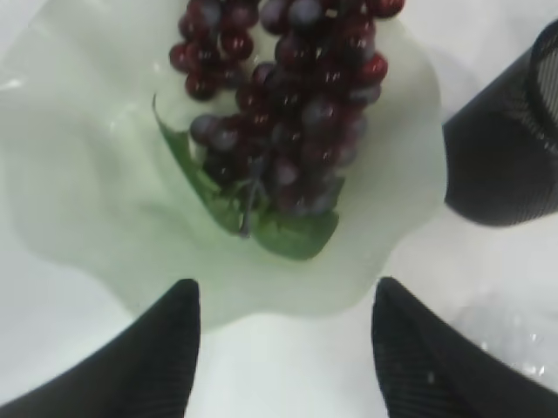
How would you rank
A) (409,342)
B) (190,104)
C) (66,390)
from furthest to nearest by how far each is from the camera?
(190,104) > (409,342) > (66,390)

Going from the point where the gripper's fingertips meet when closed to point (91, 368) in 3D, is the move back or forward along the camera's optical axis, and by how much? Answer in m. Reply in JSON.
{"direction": "back", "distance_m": 0.045}

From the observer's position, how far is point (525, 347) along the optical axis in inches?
9.75

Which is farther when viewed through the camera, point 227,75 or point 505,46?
point 505,46

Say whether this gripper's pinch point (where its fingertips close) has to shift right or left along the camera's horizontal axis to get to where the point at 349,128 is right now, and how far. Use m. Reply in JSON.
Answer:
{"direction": "right", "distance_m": 0.033}

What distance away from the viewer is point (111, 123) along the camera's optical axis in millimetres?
246

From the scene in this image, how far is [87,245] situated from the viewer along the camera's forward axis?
236 millimetres

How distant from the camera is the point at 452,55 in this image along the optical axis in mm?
304

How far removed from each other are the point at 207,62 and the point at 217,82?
12 millimetres

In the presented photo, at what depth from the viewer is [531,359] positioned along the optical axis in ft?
0.807

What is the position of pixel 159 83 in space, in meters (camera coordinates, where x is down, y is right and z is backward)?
(-0.066, -0.071, -0.255)

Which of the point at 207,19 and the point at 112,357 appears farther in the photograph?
the point at 207,19

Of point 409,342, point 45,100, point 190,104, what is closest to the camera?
point 409,342

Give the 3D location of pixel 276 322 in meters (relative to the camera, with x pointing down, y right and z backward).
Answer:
(0.071, -0.002, -0.236)

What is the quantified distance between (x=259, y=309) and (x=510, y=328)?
0.145 meters

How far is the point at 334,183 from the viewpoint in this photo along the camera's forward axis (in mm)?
237

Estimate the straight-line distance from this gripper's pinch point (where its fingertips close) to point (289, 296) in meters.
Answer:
0.123

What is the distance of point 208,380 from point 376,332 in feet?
0.459

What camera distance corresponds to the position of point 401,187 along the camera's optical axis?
22.2 cm

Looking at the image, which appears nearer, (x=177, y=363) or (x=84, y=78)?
(x=177, y=363)

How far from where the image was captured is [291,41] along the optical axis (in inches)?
8.29

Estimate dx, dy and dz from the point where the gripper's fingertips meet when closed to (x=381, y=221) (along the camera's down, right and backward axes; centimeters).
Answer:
(-1.8, 4.9, -9.6)

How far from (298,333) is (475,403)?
0.178 metres

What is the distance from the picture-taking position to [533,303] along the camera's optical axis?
0.256 meters

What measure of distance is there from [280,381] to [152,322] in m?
0.156

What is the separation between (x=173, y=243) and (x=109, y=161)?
2.31 inches

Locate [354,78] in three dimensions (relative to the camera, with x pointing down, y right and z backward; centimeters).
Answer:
(-5.5, 3.6, -20.5)
